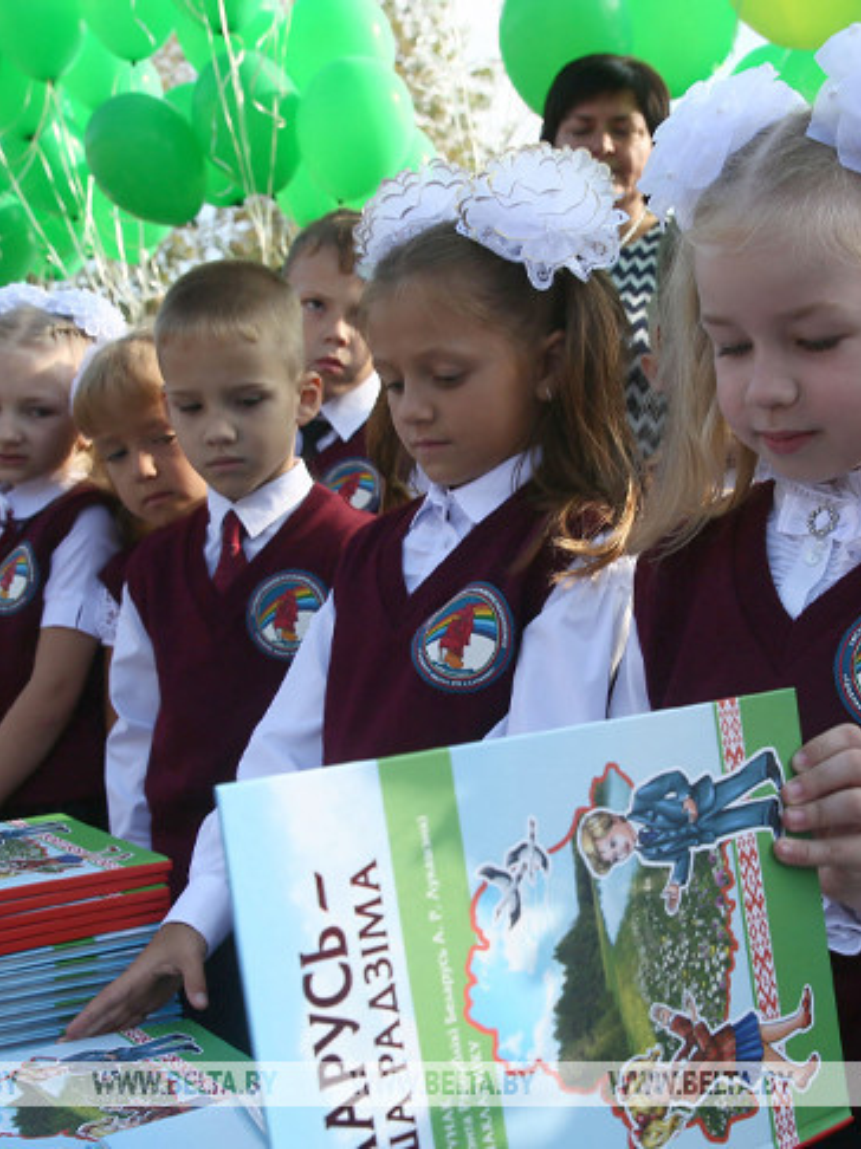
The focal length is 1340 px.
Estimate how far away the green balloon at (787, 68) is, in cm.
409.8
